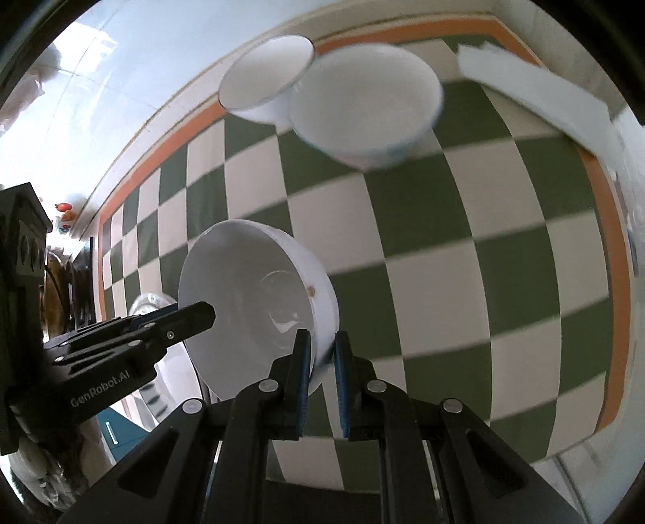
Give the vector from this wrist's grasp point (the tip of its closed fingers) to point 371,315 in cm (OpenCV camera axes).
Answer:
(4.0, -0.3, 7.0)

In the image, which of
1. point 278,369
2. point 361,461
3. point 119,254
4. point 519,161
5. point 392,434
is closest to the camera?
point 392,434

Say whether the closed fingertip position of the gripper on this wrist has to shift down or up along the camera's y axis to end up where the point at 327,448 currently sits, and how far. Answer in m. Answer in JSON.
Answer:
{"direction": "down", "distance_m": 0.142}

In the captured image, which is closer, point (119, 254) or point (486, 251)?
point (486, 251)

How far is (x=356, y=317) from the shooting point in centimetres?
20.4

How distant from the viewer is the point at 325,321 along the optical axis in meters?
0.11

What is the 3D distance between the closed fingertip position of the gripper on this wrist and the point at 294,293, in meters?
0.05

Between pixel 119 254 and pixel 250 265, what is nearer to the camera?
pixel 250 265

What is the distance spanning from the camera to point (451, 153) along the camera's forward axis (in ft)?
0.57

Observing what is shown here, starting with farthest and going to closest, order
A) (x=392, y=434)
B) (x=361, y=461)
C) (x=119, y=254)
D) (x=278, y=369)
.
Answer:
(x=119, y=254) > (x=361, y=461) > (x=278, y=369) > (x=392, y=434)

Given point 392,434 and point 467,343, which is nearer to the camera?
point 392,434

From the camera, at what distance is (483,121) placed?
161 mm

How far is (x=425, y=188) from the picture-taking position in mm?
184

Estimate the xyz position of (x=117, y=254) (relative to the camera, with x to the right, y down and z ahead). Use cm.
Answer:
(-39.6, -3.7, 36.8)

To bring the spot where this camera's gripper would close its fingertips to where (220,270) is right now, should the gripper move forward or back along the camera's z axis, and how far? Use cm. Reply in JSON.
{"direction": "forward", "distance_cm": 3.3}

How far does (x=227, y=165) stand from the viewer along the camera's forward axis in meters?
0.26

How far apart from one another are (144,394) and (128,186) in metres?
0.39

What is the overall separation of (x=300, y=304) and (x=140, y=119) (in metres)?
0.39

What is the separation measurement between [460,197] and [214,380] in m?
0.23

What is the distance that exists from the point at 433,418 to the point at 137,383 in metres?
0.15

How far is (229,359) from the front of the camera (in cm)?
16.2

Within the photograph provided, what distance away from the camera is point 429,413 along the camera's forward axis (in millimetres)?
68

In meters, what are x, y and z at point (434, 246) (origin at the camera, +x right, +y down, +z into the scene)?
(0.089, -0.021, 0.181)

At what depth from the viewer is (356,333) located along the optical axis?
203 millimetres

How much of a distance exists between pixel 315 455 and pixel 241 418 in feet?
0.71

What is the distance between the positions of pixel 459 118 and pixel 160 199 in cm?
39.7

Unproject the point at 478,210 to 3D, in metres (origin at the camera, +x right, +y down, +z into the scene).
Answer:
(0.126, -0.050, 0.167)
